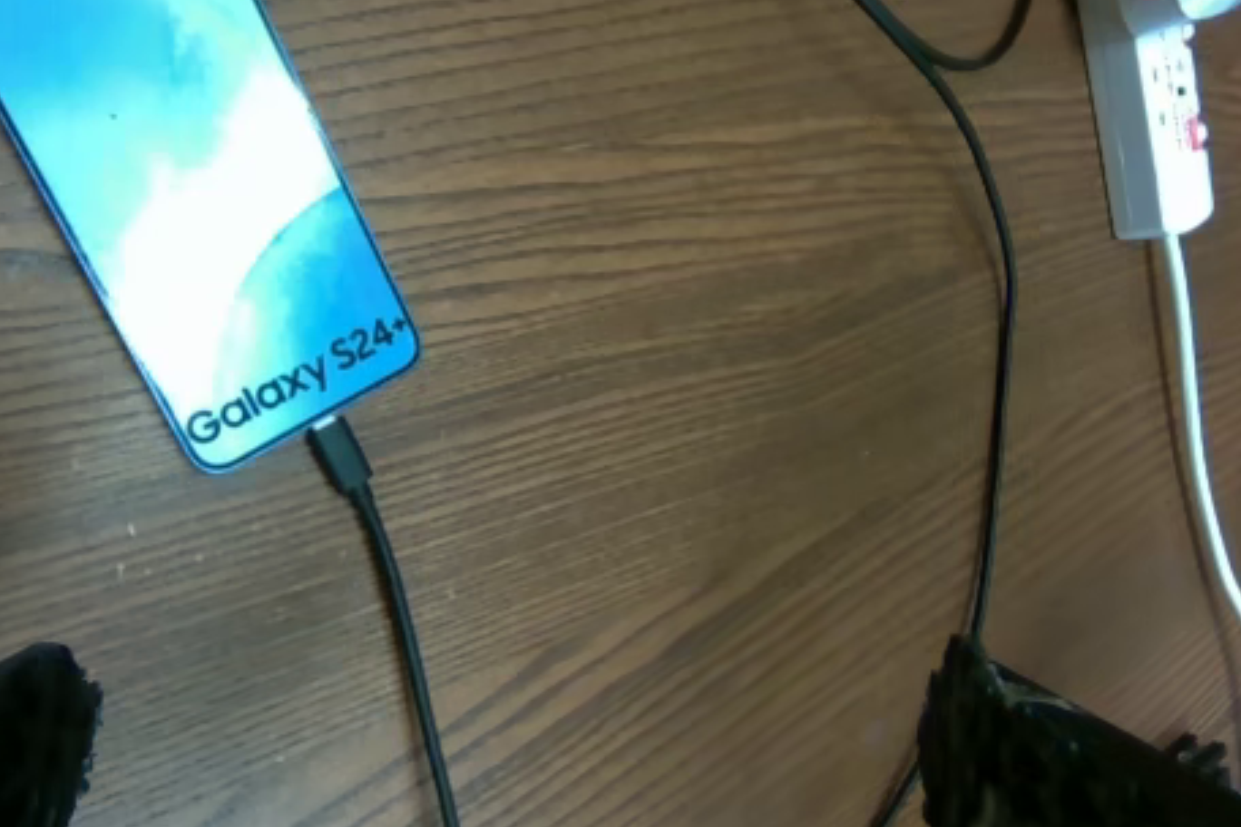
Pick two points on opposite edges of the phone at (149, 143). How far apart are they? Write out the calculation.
Physical span ≈ 7.5 cm
Endpoints: (48, 200), (290, 65)
Span in pixels = √((290 − 48)² + (200 − 65)²) = 277 px
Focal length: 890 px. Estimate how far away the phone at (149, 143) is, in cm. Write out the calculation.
Depth = focal length × physical span ÷ span in pixels = 890 × 7.5 ÷ 277 = 24.1 cm
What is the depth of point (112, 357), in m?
0.24
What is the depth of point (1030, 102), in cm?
43.5
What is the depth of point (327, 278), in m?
0.26
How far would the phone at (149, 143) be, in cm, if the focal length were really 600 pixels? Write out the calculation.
Depth = focal length × physical span ÷ span in pixels = 600 × 7.5 ÷ 277 = 16.2 cm
